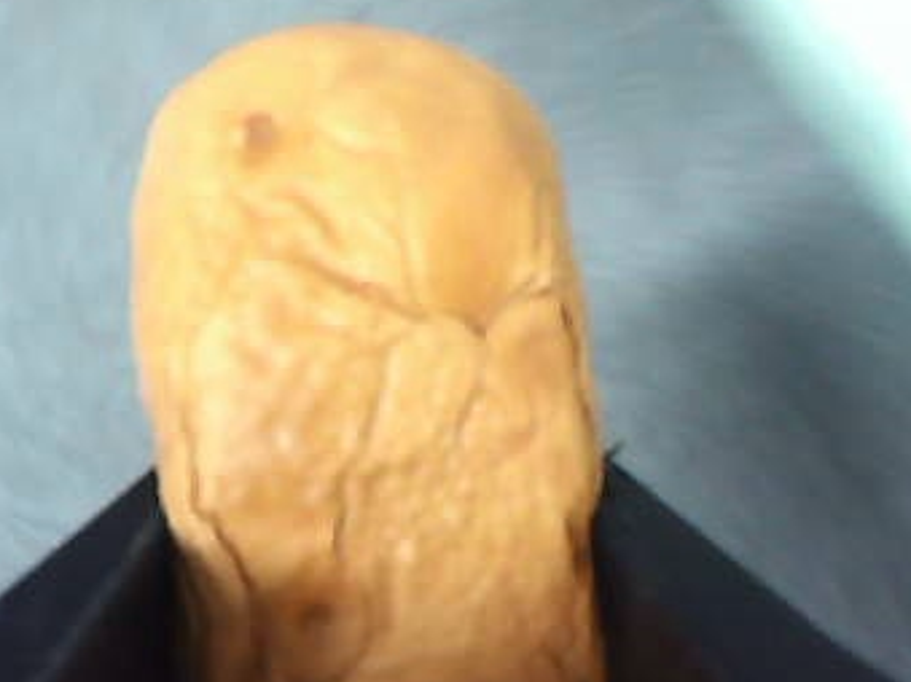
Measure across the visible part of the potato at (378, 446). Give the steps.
Actual span ≈ 4.0 cm
Edge pixels: (160, 468), (596, 426)
Apparent span = √((596 - 160)² + (468 - 426)²) = 438 px
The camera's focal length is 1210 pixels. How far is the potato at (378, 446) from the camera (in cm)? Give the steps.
Depth = focal length × actual span / apparent span = 1210 × 4.0 / 438 = 11.1 cm
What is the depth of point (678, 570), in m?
0.096
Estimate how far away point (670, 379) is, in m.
0.250
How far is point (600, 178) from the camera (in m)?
0.263
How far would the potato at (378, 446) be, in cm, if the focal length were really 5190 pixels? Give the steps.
Depth = focal length × actual span / apparent span = 5190 × 4.0 / 438 = 47.4 cm
